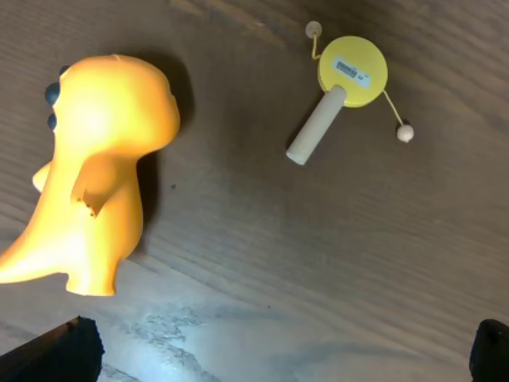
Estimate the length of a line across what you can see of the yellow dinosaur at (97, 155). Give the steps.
True size ≈ 13.1 cm
Endpoints: (42, 276), (141, 61)
Size in the image = sqrt((141 - 42)^2 + (276 - 61)^2) = 237 px
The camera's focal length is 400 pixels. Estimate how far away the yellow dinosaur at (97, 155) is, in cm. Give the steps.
Depth = focal length * true size / size in the image = 400 * 13.1 / 237 = 22.1 cm
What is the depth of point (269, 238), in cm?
27.8
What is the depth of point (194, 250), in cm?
27.3
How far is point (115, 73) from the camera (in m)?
0.214
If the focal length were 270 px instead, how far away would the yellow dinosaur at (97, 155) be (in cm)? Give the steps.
Depth = focal length * true size / size in the image = 270 * 13.1 / 237 = 14.9 cm
